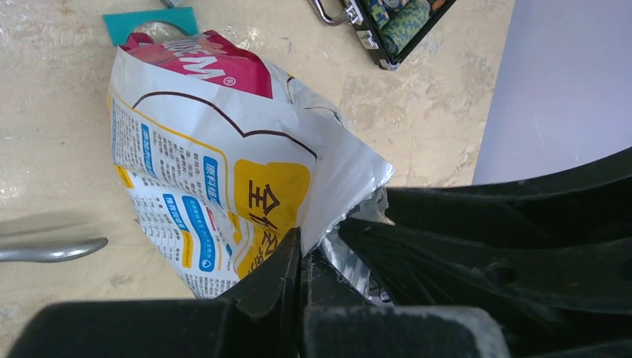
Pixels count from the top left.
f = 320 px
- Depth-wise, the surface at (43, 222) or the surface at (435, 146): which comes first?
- For the surface at (43, 222) versus the surface at (435, 146), closer to the camera is the surface at (43, 222).
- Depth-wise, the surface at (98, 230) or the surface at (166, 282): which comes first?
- For the surface at (98, 230) versus the surface at (166, 282), closer to the camera is the surface at (98, 230).
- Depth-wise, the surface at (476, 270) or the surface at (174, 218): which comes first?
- For the surface at (476, 270) versus the surface at (174, 218), closer to the camera is the surface at (476, 270).
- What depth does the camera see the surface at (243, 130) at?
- From the lens, the surface at (243, 130) is about 16.6 centimeters away.
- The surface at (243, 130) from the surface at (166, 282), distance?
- Measured point to point, the surface at (243, 130) and the surface at (166, 282) are 33.1 centimeters apart.
